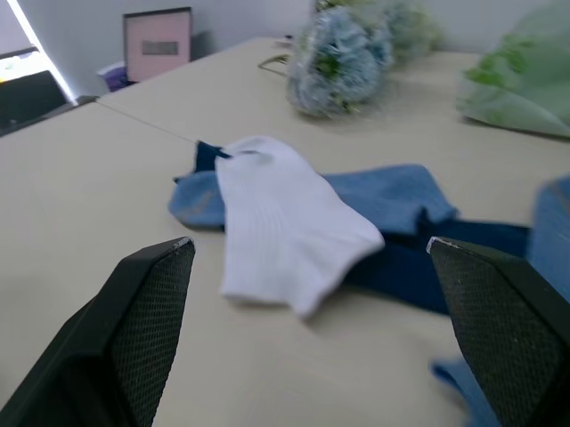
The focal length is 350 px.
**Question:** Give a pixel on a white sock, and its distance along the optical axis in cm.
**Answer:** (285, 214), 23.9 cm

**Question:** How far apart, point to point, are the surface at (543, 136) and the surface at (318, 229)?
**Answer:** 23.9 cm

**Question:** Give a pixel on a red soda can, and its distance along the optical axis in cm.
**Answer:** not found

